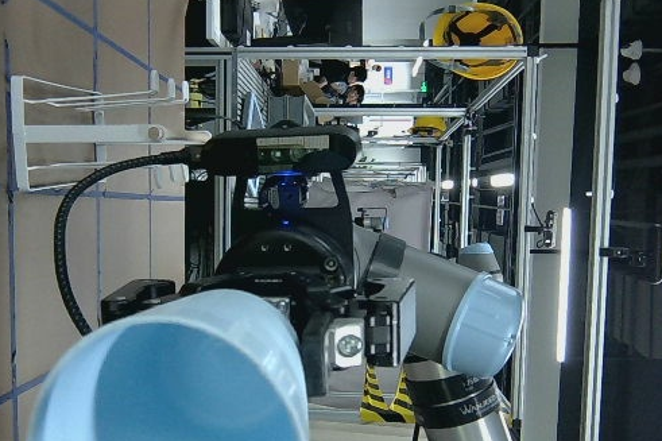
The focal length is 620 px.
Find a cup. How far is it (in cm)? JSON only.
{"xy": [167, 428], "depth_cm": 21.8}
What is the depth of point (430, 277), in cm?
43.3
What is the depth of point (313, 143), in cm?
32.6
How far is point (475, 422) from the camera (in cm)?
55.5
